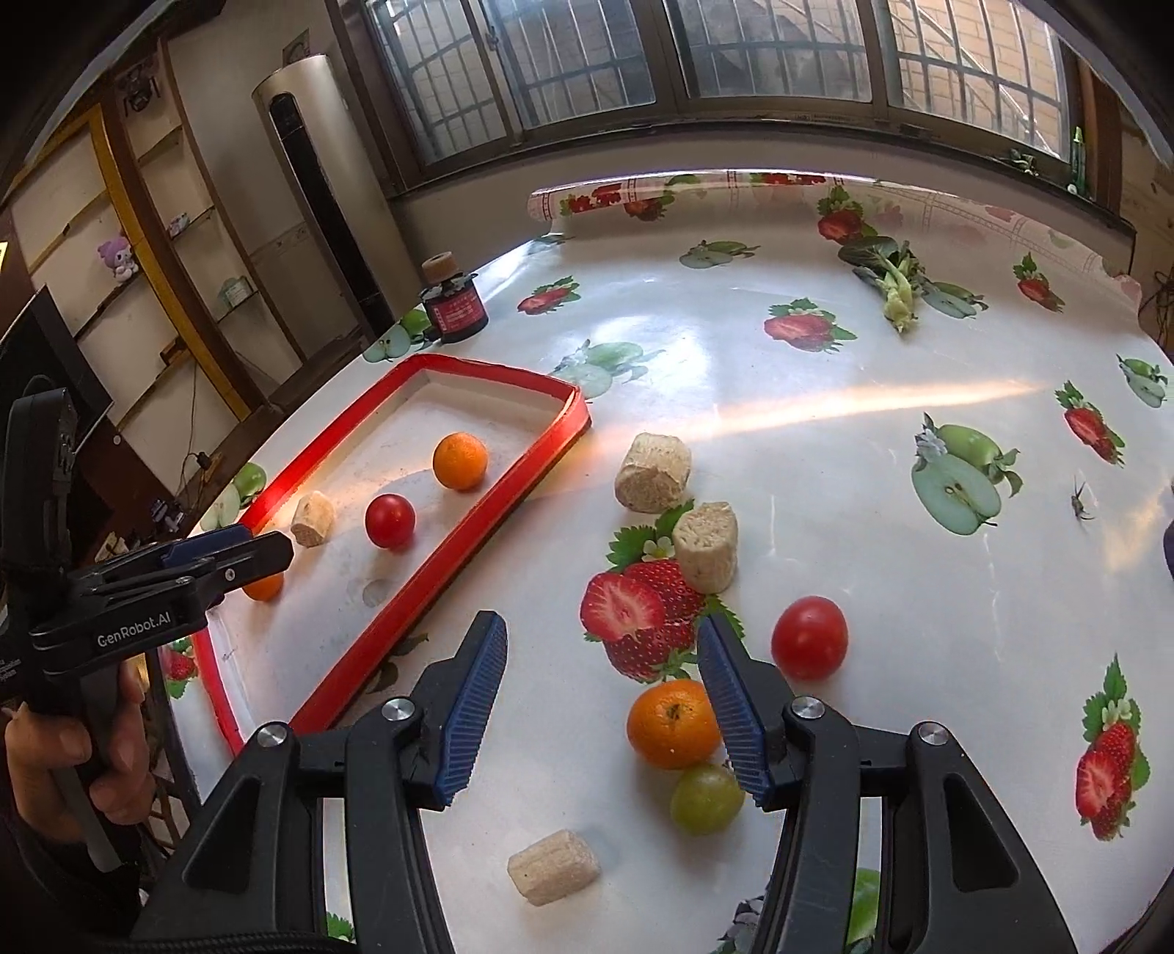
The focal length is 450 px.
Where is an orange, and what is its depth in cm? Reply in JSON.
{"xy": [670, 720], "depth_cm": 13.9}
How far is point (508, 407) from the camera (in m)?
0.32
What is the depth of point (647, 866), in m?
0.13
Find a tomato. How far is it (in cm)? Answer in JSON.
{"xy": [808, 643], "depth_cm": 14.9}
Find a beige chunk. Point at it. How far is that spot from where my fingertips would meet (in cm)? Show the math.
Where the fingertips would meet: pixel (602, 630), depth ≈ 12.9 cm
Beige chunk: pixel (658, 461), depth ≈ 21.4 cm
Forward = object depth - fingertip depth = 21.4 - 12.9 = 8.5 cm
Right of the fingertips ≈ 2.7 cm
Down from the fingertips ≈ -5.7 cm
Total distance = √(forward² + right² + down²) = √(8.5² + 2.7² + (-5.7)²) = 10.6 cm
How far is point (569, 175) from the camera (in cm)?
123.8
